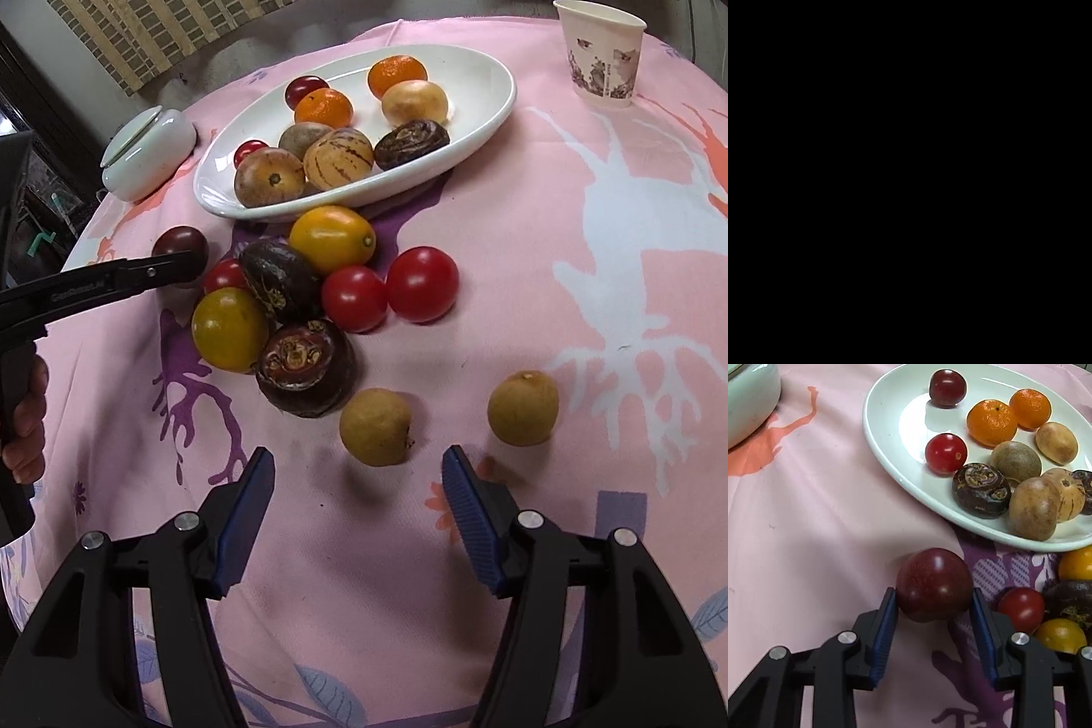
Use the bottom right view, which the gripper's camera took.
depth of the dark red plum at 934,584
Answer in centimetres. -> 10.7 centimetres
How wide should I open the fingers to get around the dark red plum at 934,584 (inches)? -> 1.5 inches
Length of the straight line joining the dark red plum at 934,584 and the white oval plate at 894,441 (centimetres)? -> 12.5 centimetres
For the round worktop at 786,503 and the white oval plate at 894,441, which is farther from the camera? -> The white oval plate
